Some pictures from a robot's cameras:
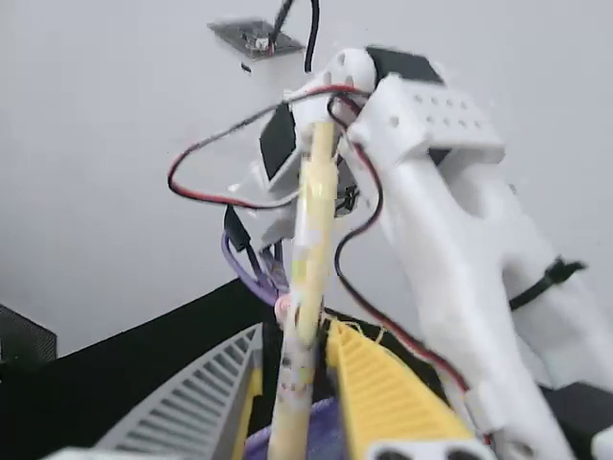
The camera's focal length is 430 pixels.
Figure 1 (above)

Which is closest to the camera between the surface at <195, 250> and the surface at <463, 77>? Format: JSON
{"estimate": "surface at <463, 77>"}
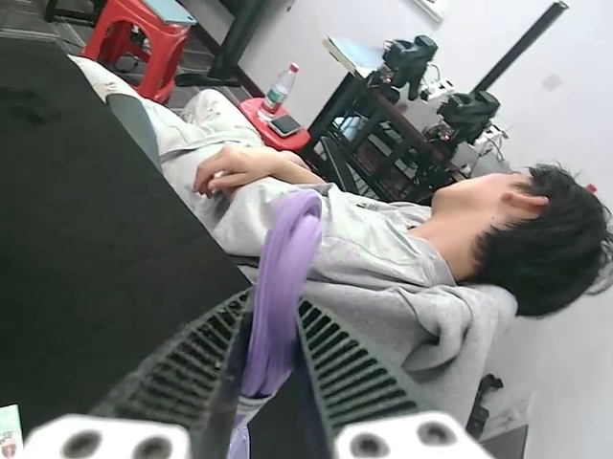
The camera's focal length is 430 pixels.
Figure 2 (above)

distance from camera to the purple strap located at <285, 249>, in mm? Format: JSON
{"estimate_mm": 117}
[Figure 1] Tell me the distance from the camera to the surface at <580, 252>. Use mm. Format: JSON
{"estimate_mm": 464}
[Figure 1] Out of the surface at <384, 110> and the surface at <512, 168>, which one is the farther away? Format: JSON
{"estimate": "surface at <512, 168>"}
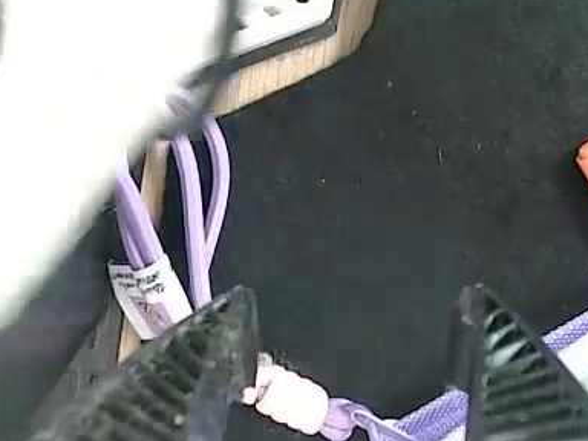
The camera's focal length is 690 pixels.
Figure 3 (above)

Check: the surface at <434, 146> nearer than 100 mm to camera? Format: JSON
{"estimate": false}
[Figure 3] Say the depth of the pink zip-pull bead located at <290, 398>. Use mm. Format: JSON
{"estimate_mm": 212}
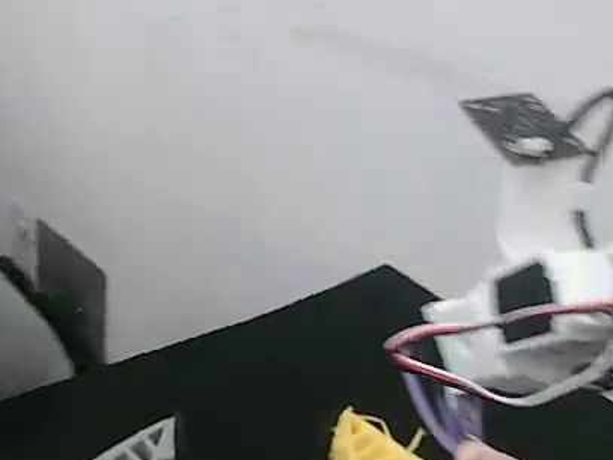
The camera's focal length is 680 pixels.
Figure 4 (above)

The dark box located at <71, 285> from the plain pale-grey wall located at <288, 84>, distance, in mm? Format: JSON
{"estimate_mm": 808}
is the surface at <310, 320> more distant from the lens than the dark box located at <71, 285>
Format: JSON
{"estimate": false}
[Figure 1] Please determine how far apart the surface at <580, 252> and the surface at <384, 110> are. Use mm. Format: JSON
{"estimate_mm": 422}
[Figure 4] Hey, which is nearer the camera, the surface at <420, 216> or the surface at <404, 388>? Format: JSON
{"estimate": "surface at <404, 388>"}
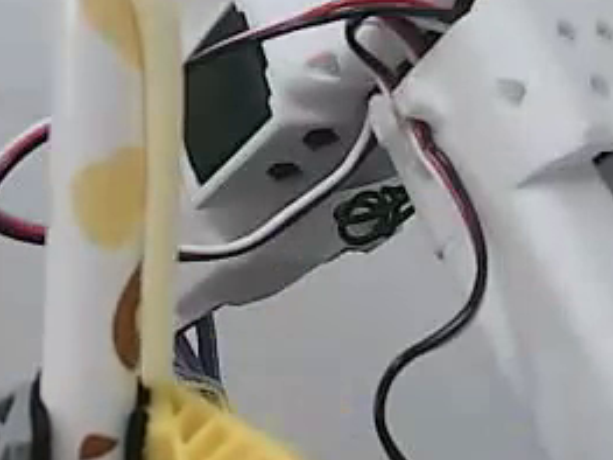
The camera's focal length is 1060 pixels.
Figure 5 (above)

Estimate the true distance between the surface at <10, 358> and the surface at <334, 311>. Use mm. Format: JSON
{"estimate_mm": 261}
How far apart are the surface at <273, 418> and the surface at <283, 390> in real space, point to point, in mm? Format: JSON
{"estimate_mm": 21}
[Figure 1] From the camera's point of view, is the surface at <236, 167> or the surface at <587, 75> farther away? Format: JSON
{"estimate": "surface at <236, 167>"}
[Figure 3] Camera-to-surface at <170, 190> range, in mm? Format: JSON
{"estimate_mm": 217}
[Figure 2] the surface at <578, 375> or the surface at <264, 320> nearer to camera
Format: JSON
{"estimate": "surface at <264, 320>"}
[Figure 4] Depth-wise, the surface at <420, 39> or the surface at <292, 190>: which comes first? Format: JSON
{"estimate": "surface at <420, 39>"}
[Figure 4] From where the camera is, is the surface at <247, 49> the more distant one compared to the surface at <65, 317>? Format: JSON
{"estimate": false}
